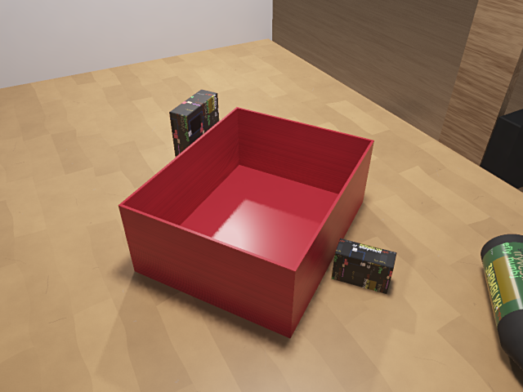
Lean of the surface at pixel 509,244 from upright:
68 degrees
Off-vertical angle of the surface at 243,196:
90 degrees
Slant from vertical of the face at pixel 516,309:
47 degrees
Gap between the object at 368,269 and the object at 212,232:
7 mm
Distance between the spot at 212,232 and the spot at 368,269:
220 mm
